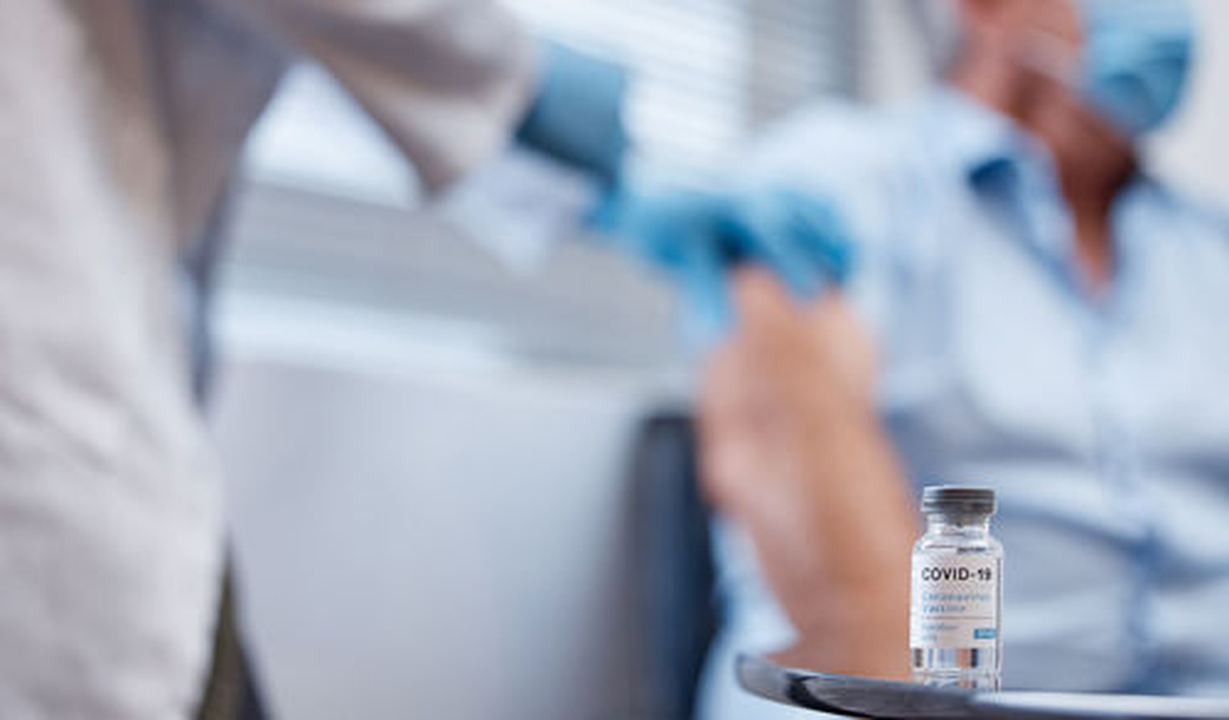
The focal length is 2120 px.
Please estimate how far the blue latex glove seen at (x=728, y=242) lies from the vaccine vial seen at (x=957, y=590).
19.5 inches

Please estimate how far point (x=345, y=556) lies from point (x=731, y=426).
8.3 inches

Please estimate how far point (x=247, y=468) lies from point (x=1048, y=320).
17.9 inches

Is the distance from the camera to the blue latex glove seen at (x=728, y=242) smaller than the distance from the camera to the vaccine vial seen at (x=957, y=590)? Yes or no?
no

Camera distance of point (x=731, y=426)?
43.3 inches

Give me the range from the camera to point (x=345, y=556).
43.0 inches

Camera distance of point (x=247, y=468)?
41.6 inches

